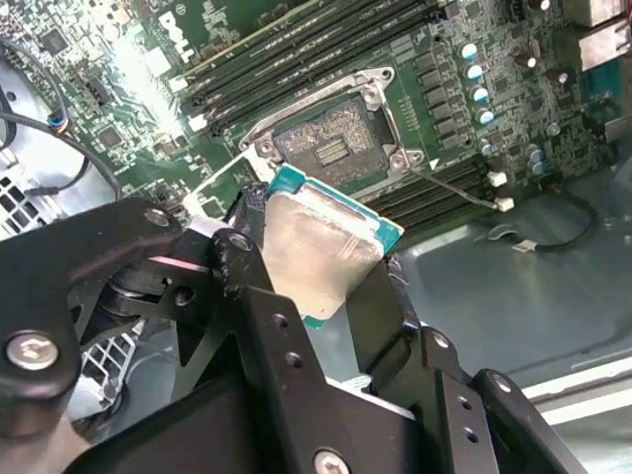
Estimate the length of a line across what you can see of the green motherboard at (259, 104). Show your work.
True span ≈ 31.5 cm
Edges: (69, 104), (589, 104)
Span in pixels = 589 - 69 = 520 px
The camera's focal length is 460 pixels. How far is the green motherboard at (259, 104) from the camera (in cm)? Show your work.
Depth = focal length * true span / span in pixels = 460 * 31.5 / 520 = 27.9 cm
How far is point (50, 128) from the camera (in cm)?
27.5
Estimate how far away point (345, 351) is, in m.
0.290
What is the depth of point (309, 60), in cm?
25.9
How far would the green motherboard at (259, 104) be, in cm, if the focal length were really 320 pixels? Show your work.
Depth = focal length * true span / span in pixels = 320 * 31.5 / 520 = 19.4 cm
